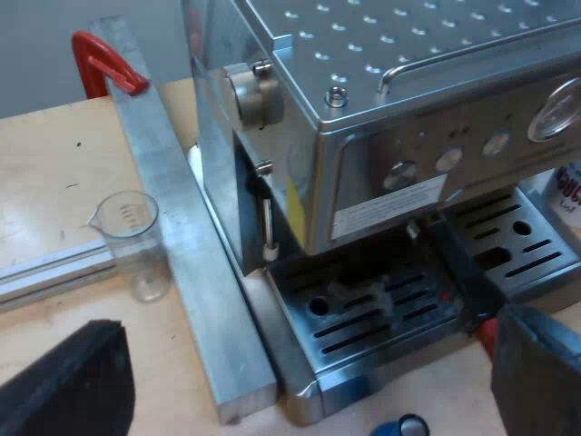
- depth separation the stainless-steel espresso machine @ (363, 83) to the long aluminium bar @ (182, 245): 28.1 cm
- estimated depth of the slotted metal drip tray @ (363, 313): 48.5 cm
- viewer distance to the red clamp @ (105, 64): 66.6 cm
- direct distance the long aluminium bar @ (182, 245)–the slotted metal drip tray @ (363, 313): 18.4 cm
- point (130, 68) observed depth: 65.9 cm
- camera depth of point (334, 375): 45.3 cm
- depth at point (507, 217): 55.5 cm
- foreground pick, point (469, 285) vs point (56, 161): point (469, 285)
